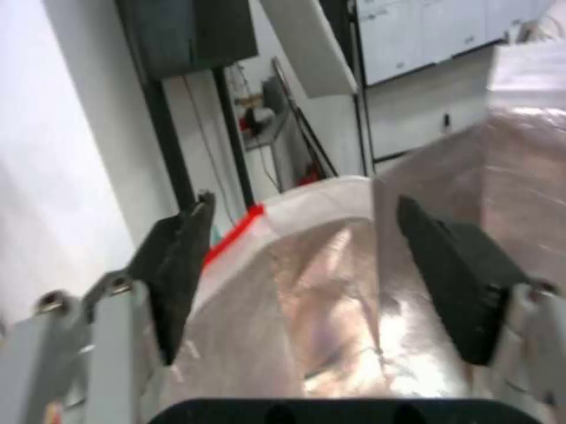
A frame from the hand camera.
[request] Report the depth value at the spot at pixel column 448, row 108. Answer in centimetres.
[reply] 259.0 centimetres.
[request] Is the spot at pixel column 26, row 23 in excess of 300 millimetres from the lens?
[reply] Yes.
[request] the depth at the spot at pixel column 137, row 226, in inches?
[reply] 30.2 inches.
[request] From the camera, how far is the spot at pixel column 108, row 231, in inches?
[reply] 28.8 inches.
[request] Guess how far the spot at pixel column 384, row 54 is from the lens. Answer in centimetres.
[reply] 235.1 centimetres.
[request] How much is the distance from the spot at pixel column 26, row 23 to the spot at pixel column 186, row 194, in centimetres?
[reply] 42.9 centimetres.
